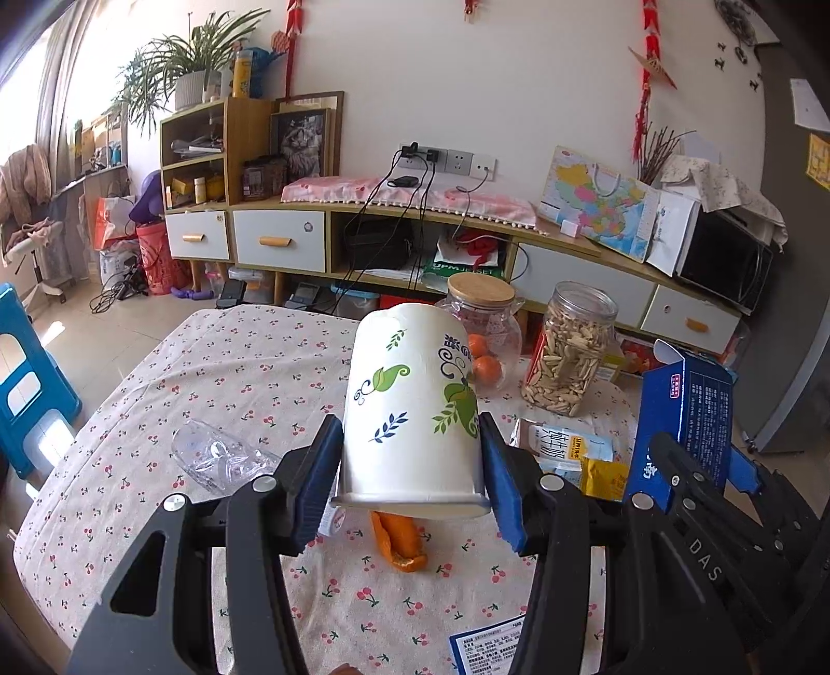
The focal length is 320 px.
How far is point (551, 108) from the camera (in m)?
0.77
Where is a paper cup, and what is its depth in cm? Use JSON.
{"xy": [410, 420], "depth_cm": 9.5}
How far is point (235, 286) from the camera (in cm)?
101.7
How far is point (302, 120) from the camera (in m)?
0.92
